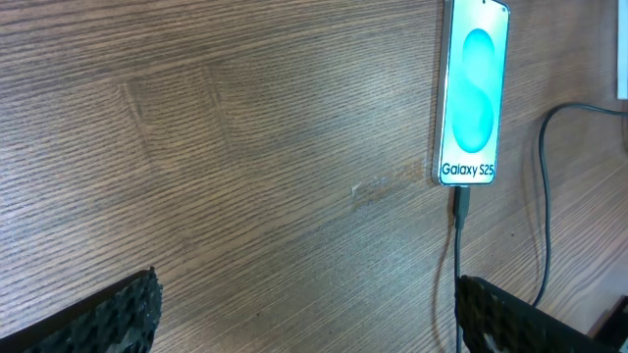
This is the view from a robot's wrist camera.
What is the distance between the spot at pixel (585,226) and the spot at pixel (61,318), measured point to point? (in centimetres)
50.1 cm.
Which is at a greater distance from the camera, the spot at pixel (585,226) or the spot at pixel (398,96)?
The spot at pixel (585,226).
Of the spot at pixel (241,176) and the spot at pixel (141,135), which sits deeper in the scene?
The spot at pixel (241,176).
